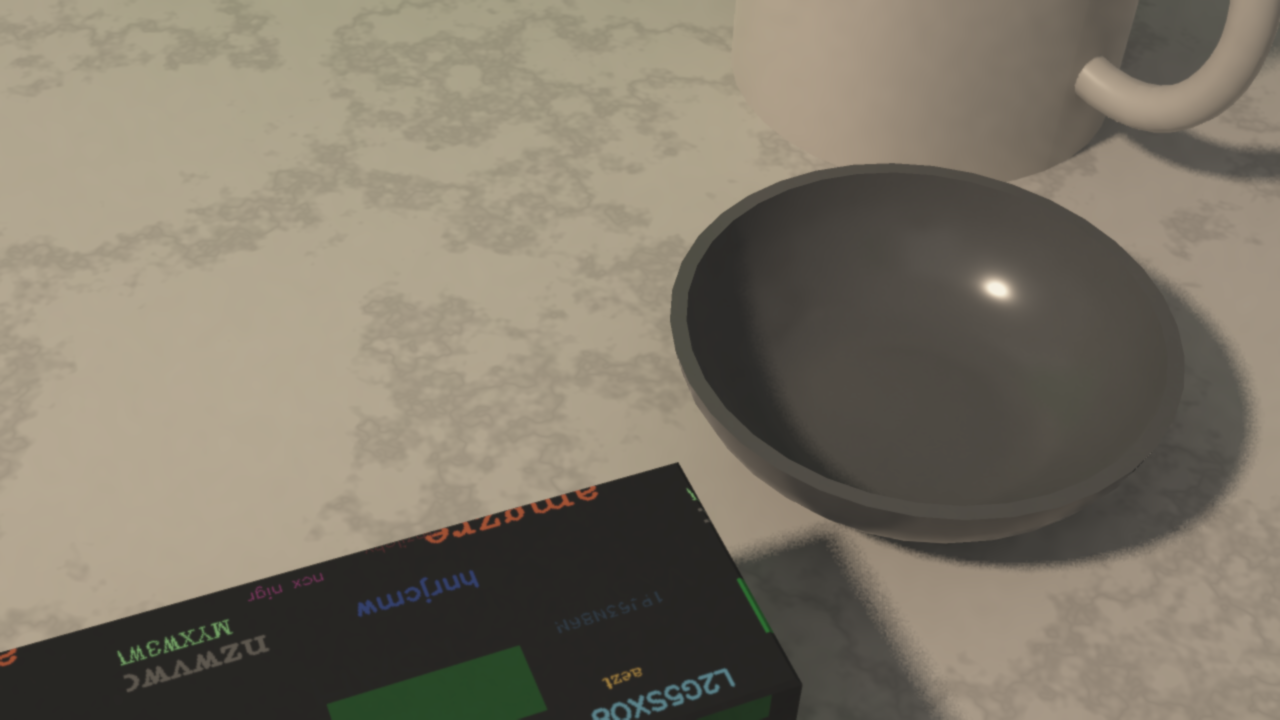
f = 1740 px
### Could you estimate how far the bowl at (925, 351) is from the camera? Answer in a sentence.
The depth is 344 millimeters.

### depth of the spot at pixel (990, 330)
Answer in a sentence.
That's 346 millimeters.

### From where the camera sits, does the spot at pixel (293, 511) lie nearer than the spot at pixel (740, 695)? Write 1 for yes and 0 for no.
0

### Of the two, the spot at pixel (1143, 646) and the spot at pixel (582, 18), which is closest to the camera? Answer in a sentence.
The spot at pixel (1143, 646) is closer to the camera.

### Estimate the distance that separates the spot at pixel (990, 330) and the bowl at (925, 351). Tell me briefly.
Straight line: 14 millimeters.

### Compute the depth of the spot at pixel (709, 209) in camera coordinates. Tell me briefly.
379 millimeters.

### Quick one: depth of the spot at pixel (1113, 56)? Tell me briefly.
Looks like 385 millimeters.

